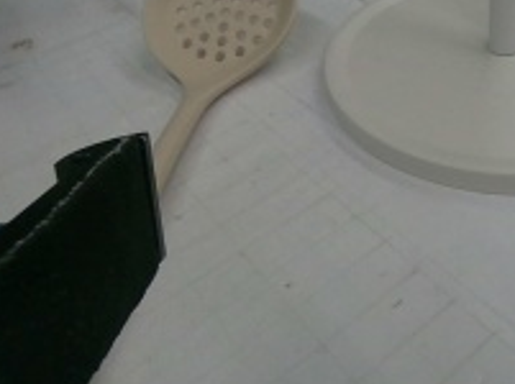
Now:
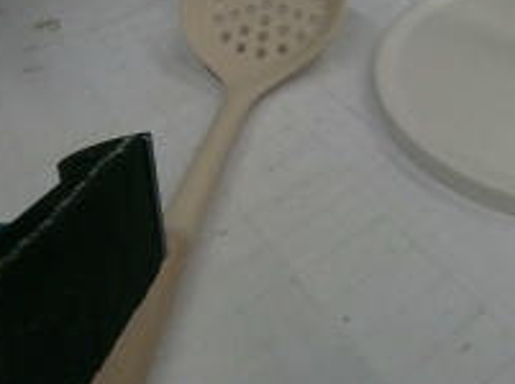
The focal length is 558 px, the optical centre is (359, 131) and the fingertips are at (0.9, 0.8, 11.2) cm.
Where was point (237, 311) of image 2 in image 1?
[188, 284]
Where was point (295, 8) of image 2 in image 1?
[251, 14]
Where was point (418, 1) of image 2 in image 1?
[370, 2]
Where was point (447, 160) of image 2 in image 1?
[387, 139]
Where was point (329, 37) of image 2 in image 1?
[281, 37]
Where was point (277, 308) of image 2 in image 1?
[226, 279]
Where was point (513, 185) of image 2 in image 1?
[448, 158]
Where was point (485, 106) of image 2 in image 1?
[426, 90]
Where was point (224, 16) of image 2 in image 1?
[185, 25]
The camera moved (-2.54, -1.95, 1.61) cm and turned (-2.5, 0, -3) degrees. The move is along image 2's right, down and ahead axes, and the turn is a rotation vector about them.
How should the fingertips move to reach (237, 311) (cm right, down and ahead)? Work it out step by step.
In image 1: (188, 284)
Lens distortion: small
Corrected for the turn = (188, 284) rotated by (2.5, 0, 3) degrees = (183, 249)
Parallax in y = 249 − 311 = -62 px
Pixels from centre = 249 − 131 = 118 px
Depth = (focal length × move down − pixels from centre × move ahead) / parallax = (558 × (-1.95) − 118 × 1.61) / (-62) = (-1088.1 − 189.98) / (-62) = -1278.08 / (-62) = 20.6 cm
Right of the camera = (x − centre x) × depth / focal length = (237 − 359) × 20.6 / 558 = -4.5 cm
Down from the camera = (y − centre y) × depth / focal length = (311 − 131) × 20.6 / 558 = 6.6 cm
Offset = (right, down, depth) − fingertips = (-4.5, 6.6, 20.6) − (0.9, 0.8, 11.2) = (-5.4, 5.8, 9.4) cm
Between the fingers? no
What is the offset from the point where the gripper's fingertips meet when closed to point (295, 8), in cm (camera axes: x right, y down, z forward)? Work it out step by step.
In image 1: (251, 14)
Lens distortion: small
Corrected for the turn = (251, 14) rotated by (2.5, 0, 3) degrees = (257, -17)
Parallax in x = 257 − 295 = -38 px
Pixels from centre = 257 − 359 = -102 px
Depth = (focal length × move right − pixels from centre × move ahead) / parallax = (558 × (-2.54) − (-102) × 1.61) / (-38) = (-1417.32 − (-164.22)) / (-38) = -1253.1 / (-38) = 33.0 cm
Right of the camera = (x − centre x) × depth / focal length = (295 − 359) × 33.0 / 558 = -3.8 cm
Down from the camera = (y − centre y) × depth / focal length = (8 − 131) × 33.0 / 558 = -7.3 cm
Offset = (right, down, depth) − fingertips = (-3.8, -7.3, 33.0) − (0.9, 0.8, 11.2) = (-4.7, -8.1, 21.8) cm
Between the fingers? no
